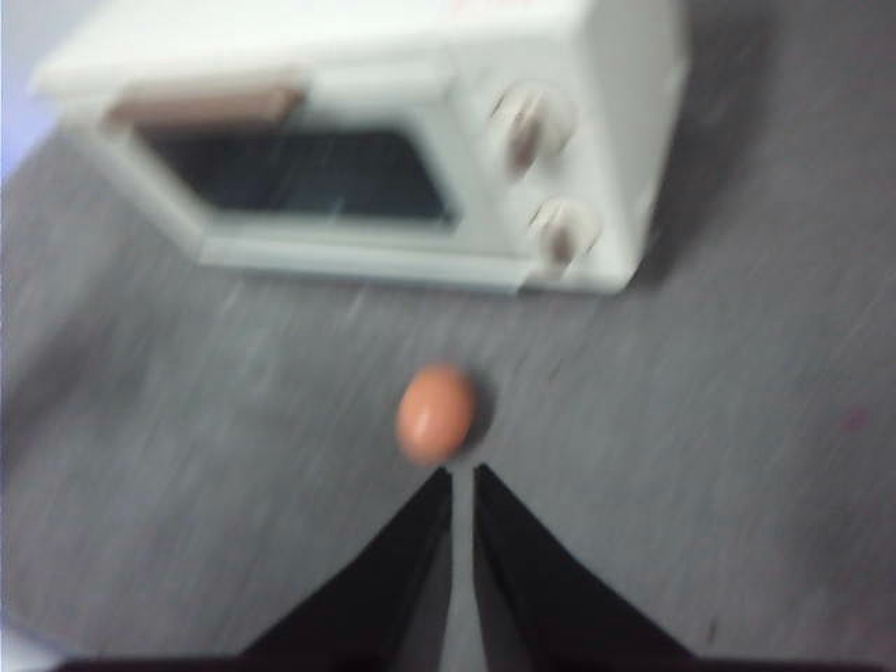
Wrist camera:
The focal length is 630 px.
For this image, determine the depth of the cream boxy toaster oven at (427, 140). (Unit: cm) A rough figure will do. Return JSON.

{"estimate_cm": 33}

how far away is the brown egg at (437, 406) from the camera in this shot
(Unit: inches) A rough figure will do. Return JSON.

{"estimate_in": 14}

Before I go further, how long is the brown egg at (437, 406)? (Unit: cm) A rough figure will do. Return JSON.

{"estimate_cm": 6}

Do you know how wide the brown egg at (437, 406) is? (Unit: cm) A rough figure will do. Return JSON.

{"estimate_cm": 4}

